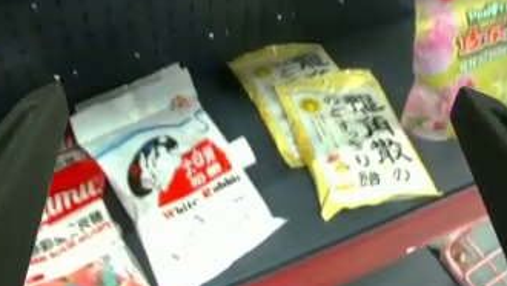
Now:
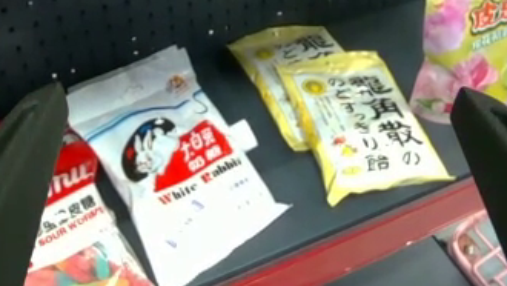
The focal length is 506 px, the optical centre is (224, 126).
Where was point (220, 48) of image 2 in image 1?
[220, 66]
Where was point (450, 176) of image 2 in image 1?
[438, 191]
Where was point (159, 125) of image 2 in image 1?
[162, 143]
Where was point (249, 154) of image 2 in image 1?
[248, 171]
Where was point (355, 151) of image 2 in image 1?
[348, 168]
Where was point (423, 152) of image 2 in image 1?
[412, 169]
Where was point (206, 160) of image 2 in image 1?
[207, 177]
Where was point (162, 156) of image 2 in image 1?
[165, 172]
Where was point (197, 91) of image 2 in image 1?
[198, 110]
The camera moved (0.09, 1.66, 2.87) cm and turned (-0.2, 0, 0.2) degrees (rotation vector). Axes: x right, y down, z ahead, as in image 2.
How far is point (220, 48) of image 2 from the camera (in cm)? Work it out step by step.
Match in image 1: (220, 66)
Lens distortion: small
With the camera's turn undone = (220, 66) rotated by (0.2, 0, -0.2) degrees = (220, 64)
Parallax in y = 64 − 48 = 16 px
Pixels from centre = 64 − 126 = -62 px
Depth = (focal length × move down − pixels from centre × move ahead) ÷ parallax = (506 × 1.66 − (-62) × 2.87) ÷ 16 = (839.96 − (-177.94)) ÷ 16 = 1017.9 ÷ 16 = 63.6 cm
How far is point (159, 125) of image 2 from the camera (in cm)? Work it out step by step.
Match in image 1: (162, 143)
Lens distortion: small
With the camera's turn undone = (162, 143) rotated by (0.2, 0, -0.2) degrees = (162, 141)
Parallax in y = 141 − 125 = 16 px
Pixels from centre = 141 − 126 = 15 px
Depth = (focal length × move down − pixels from centre × move ahead) ÷ parallax = (506 × 1.66 − 15 × 2.87) ÷ 16 = (839.96 − 43.05) ÷ 16 = 796.91 ÷ 16 = 49.8 cm
